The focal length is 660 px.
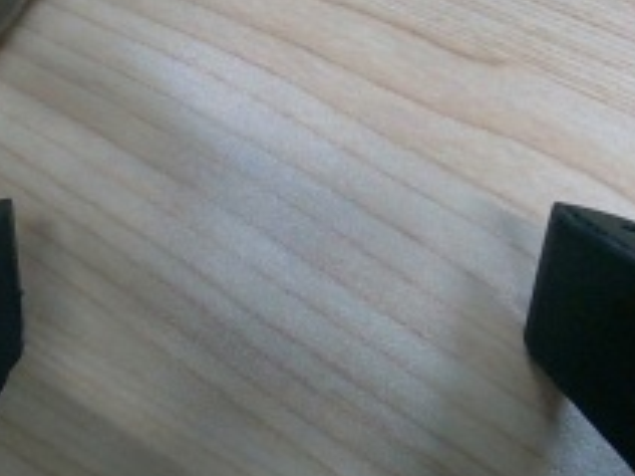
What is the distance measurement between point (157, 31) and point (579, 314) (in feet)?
0.29

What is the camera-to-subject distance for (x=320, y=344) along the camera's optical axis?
0.10 m

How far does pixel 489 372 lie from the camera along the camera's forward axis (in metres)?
0.11

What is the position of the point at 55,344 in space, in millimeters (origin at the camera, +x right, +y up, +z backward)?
(-41, -17, -97)

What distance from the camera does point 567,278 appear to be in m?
0.09

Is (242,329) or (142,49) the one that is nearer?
(242,329)

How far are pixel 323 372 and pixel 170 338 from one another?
0.02 m

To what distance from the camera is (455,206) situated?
0.12 m

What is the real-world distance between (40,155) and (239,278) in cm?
4.3

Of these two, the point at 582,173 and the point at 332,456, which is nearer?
the point at 332,456

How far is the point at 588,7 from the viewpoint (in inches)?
5.63

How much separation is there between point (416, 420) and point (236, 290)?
0.03 meters

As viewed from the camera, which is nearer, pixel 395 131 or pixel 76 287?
pixel 76 287

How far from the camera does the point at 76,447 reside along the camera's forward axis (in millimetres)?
91

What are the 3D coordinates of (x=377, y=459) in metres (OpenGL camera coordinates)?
(0.008, -0.032, -0.098)

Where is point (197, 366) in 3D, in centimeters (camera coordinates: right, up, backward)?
(-1.9, -2.0, -9.9)

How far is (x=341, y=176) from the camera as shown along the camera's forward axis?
11.7 cm

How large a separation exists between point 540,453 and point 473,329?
0.064 feet

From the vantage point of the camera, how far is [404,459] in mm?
98

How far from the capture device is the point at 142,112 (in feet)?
0.39

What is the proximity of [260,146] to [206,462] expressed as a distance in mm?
55
